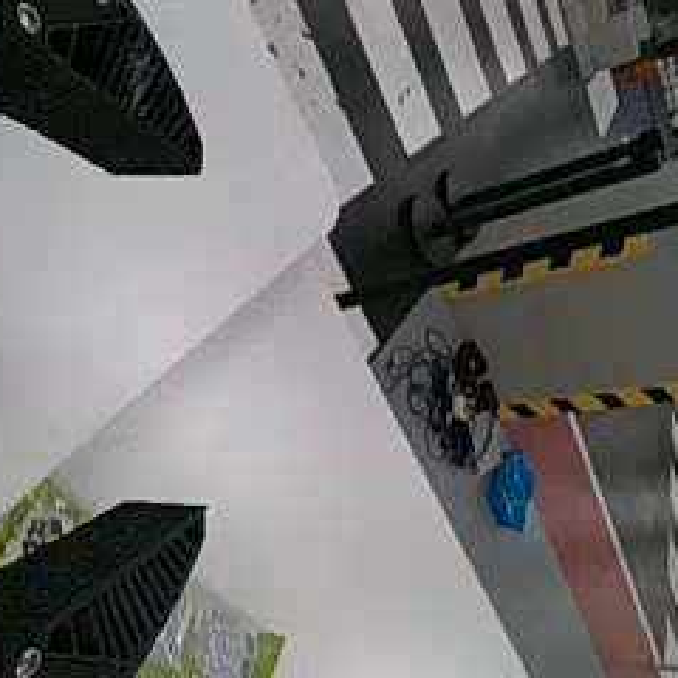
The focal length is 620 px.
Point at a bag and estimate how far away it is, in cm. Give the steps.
Pixel: (509, 490)
Edge pixels: (511, 450), (511, 529)
Apparent size = 529 − 450 = 79 px
Real size ≈ 32.2 cm
Distance = focal length × real size / apparent size = 620 × 32.2 / 79 = 252.7 cm
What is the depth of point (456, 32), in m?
3.040
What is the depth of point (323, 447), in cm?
57.7
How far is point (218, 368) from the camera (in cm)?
48.2
